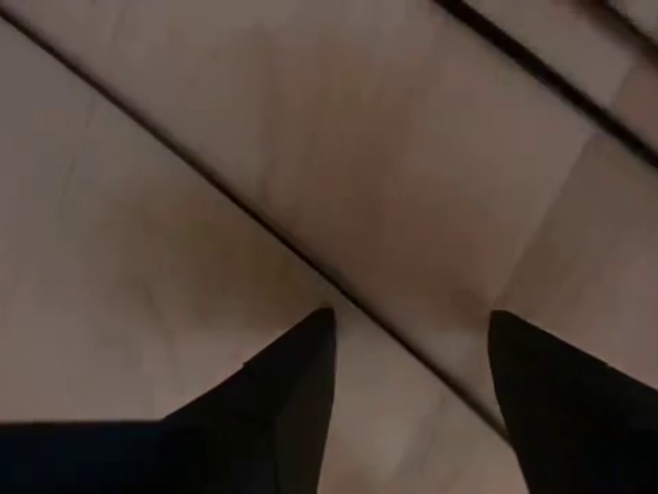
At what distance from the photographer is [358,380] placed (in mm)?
115

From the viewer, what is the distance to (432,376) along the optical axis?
115 mm

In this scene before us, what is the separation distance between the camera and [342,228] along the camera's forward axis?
0.10 m

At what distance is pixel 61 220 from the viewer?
0.10 m

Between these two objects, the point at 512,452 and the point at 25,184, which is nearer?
the point at 25,184

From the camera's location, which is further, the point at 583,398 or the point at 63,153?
the point at 63,153

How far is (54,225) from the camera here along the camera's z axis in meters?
0.10

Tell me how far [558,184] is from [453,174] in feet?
0.09

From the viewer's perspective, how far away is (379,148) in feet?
0.32

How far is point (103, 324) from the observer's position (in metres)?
0.11

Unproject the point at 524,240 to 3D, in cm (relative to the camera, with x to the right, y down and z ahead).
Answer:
(4.8, -0.2, 10.5)

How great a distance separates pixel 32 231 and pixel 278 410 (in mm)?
77

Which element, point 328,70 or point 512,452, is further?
point 512,452

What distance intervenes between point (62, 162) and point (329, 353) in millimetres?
70

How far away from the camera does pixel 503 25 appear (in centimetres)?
9.1

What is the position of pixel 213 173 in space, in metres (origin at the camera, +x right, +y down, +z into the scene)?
(-0.025, -0.016, 0.100)

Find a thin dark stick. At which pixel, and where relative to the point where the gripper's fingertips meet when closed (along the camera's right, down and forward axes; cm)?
[313,264], offset (-2.3, -1.5, -0.1)

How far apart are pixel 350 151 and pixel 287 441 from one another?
0.06m
